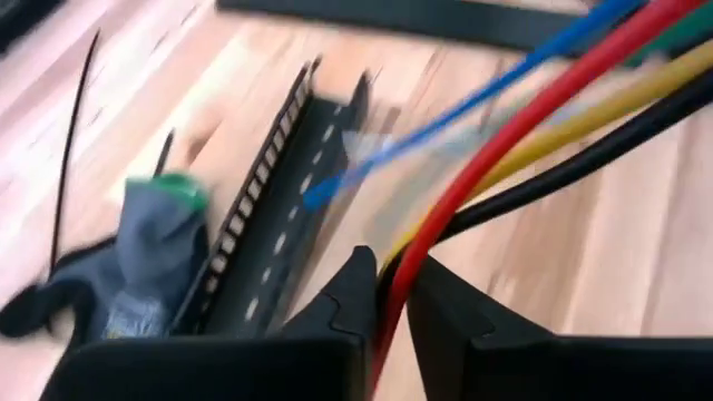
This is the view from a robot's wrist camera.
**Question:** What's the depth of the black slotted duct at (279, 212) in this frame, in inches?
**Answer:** 10.9 inches

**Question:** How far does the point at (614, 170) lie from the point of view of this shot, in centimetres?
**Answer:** 29.1 centimetres

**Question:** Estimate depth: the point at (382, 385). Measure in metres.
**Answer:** 0.236 metres

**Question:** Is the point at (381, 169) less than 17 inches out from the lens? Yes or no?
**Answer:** yes

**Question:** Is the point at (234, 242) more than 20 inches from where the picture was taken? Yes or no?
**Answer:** no

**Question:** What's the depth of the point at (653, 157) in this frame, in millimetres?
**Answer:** 296 millimetres

